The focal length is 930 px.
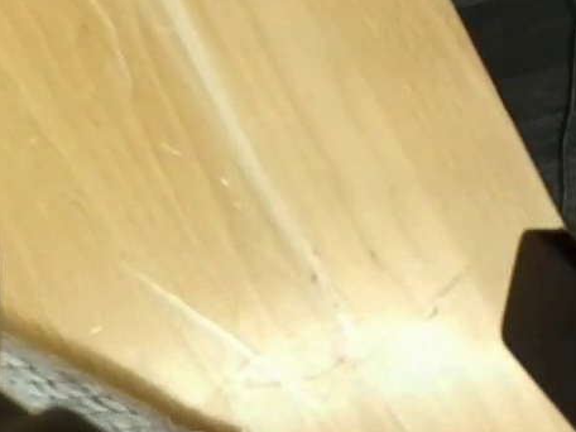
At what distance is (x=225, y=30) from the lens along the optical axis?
26.8 cm

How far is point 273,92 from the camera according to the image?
278mm

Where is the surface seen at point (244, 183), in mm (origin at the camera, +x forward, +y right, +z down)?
(285, -14, -10)

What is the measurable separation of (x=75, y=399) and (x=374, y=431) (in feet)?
0.340

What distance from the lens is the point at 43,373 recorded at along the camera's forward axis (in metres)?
0.284

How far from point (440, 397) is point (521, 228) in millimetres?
63

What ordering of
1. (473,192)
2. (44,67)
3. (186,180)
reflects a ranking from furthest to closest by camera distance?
1. (473,192)
2. (186,180)
3. (44,67)

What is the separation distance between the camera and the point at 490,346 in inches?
12.76

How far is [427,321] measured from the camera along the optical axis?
12.42 inches

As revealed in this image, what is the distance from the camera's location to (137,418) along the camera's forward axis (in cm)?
30.0

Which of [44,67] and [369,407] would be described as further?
[369,407]

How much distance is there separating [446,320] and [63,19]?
157 millimetres

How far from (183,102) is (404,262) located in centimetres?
8.9

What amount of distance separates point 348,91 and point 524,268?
0.126m

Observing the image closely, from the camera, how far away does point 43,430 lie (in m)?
0.090

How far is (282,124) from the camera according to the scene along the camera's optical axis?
0.923 feet

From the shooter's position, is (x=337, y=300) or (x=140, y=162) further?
(x=337, y=300)

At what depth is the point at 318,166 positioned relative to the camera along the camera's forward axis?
0.289 meters

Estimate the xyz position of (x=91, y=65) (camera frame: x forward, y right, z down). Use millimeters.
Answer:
(262, -56, -44)

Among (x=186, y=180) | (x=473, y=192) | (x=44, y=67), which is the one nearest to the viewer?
(x=44, y=67)

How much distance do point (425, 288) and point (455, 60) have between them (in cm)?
7.3

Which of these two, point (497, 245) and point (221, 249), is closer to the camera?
point (221, 249)

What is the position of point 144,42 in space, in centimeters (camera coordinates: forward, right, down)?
(26.3, -4.1, -5.0)
